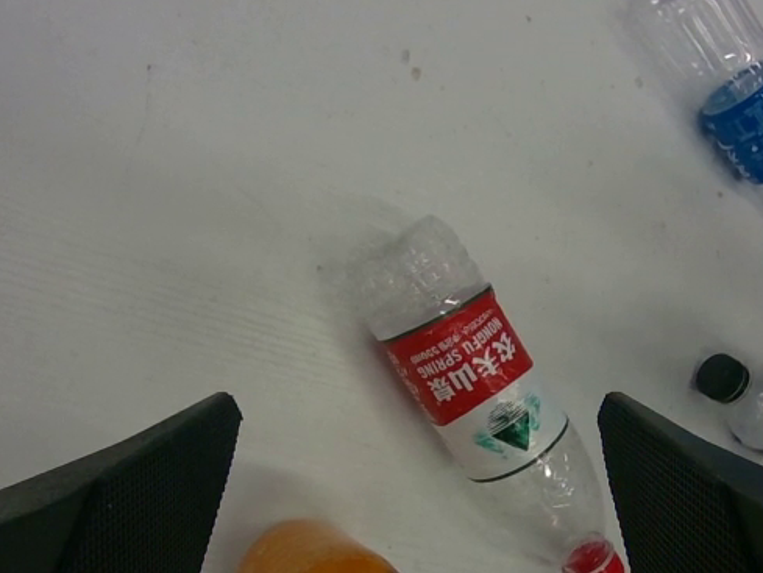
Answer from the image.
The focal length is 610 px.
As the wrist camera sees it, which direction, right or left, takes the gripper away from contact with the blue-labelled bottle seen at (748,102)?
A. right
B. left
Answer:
B
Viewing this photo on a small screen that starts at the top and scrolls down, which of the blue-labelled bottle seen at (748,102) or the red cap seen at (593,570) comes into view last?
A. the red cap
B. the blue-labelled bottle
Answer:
A
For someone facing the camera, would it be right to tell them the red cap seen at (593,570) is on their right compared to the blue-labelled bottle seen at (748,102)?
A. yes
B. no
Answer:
A
